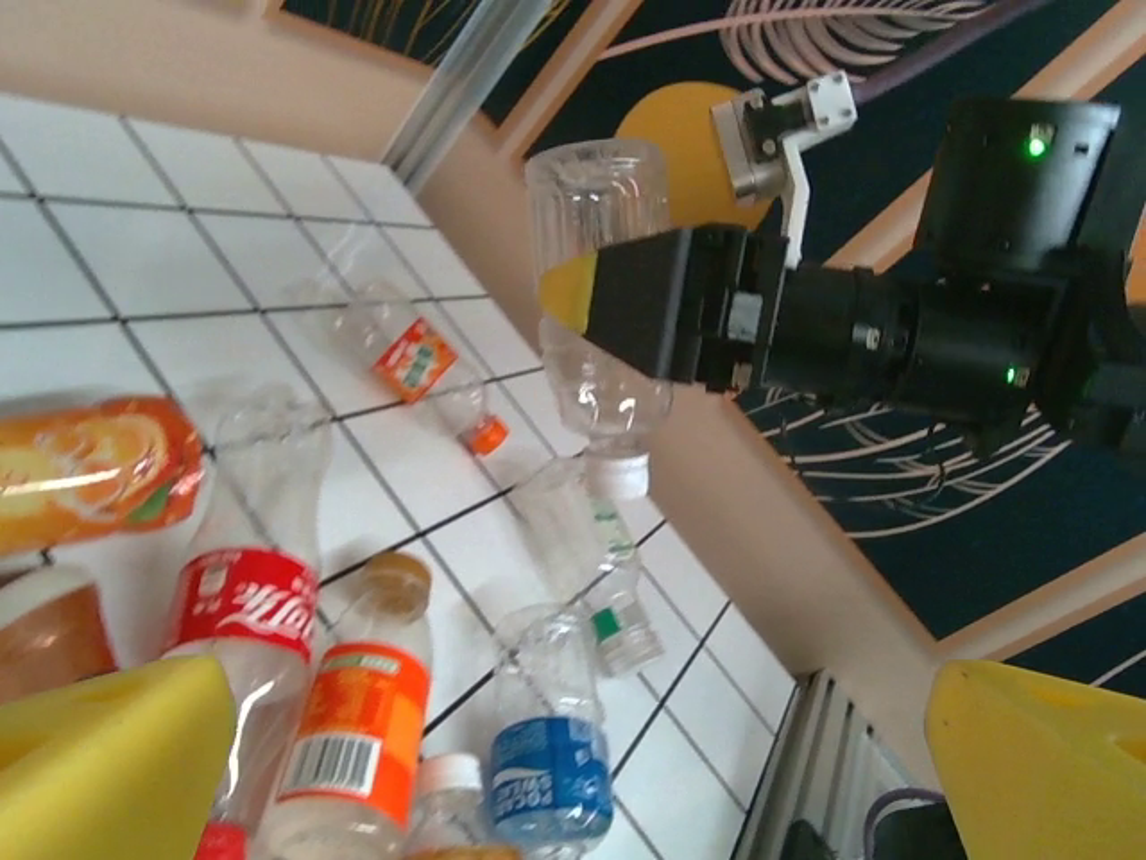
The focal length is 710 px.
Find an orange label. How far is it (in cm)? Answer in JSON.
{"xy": [364, 717], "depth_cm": 30.1}
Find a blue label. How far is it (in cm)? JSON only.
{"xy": [550, 765], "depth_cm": 35.4}
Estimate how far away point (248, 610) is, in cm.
29.4
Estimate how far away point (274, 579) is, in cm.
31.0
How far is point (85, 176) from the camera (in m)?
0.47
